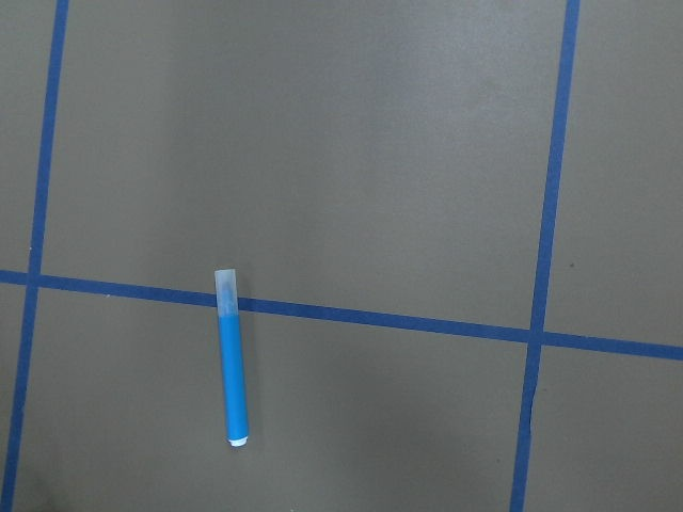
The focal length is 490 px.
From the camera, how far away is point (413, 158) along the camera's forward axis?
0.378 metres

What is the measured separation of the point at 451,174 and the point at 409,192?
0.115 ft

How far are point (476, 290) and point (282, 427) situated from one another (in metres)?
0.182

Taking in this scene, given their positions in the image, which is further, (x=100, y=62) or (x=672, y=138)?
(x=100, y=62)

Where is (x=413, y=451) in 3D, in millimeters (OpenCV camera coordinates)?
(54, 150, 374)

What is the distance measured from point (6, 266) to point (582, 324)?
451 mm

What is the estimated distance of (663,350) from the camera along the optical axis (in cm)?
36.5

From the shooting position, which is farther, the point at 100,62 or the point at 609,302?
the point at 100,62

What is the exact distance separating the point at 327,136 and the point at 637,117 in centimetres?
23.4

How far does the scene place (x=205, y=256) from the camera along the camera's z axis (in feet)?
1.260

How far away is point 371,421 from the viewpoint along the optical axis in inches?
14.80

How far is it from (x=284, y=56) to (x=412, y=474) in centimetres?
33.7

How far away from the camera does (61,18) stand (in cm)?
39.4

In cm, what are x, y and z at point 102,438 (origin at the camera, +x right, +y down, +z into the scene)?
(-18.8, 14.5, 38.6)

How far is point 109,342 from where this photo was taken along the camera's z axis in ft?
1.268

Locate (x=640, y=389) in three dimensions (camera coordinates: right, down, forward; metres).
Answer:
(0.223, 0.101, 0.366)

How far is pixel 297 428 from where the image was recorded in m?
0.379

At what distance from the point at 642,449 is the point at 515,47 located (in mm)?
317

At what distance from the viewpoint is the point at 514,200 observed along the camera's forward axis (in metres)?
0.373

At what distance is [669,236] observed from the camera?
0.367 m
